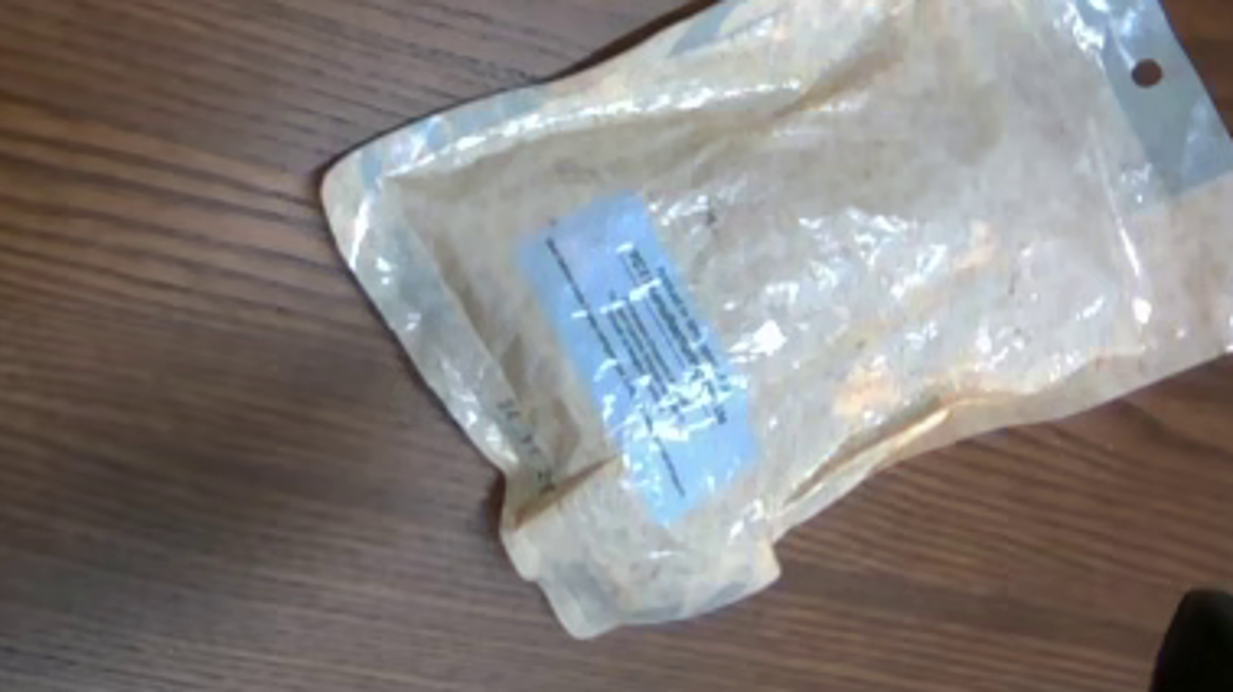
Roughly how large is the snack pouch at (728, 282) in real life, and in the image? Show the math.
Real size ≈ 22.2 cm
Opposite edges: (457, 418), (1181, 56)
Size in the image = √((1181 − 457)² + (418 − 56)²) = 809 px
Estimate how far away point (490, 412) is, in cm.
27.3
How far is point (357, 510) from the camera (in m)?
0.272
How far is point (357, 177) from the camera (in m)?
0.259
